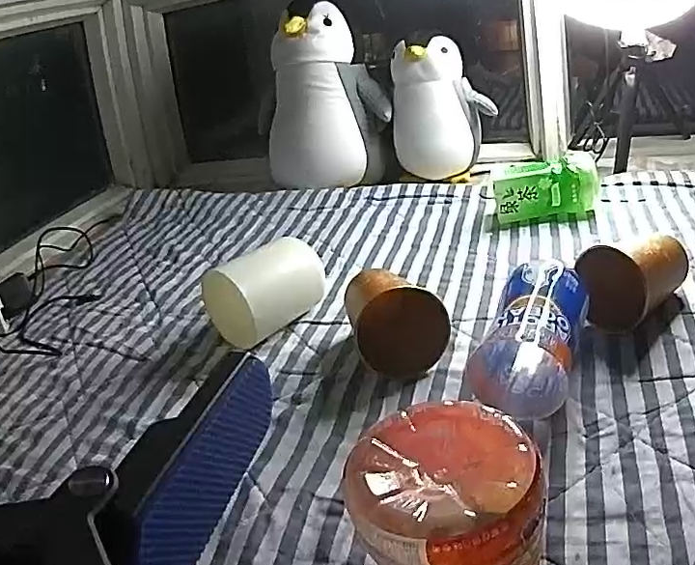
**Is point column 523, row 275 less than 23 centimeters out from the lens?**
No.

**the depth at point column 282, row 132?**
85 centimeters.

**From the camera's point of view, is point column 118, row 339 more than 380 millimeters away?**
Yes.

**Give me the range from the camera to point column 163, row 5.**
93 centimeters.

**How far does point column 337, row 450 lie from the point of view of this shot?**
39 centimeters.

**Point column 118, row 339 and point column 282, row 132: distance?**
42 centimeters.

